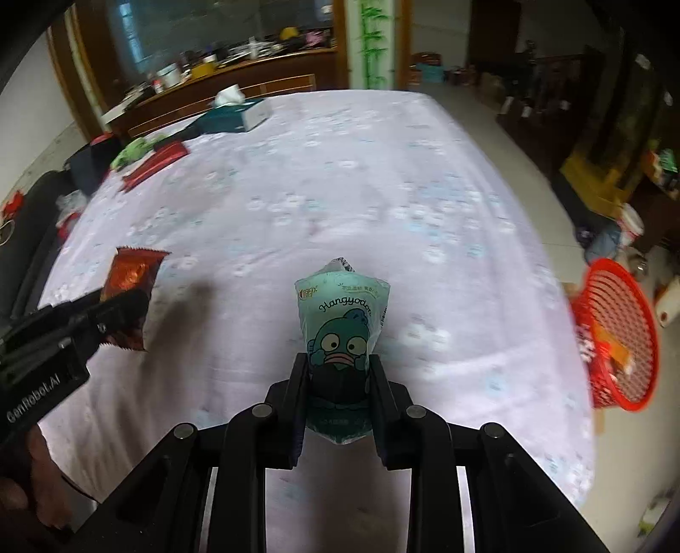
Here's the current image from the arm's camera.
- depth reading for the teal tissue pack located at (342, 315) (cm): 10.9
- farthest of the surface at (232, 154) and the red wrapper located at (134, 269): surface at (232, 154)
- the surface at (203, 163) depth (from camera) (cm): 39.5
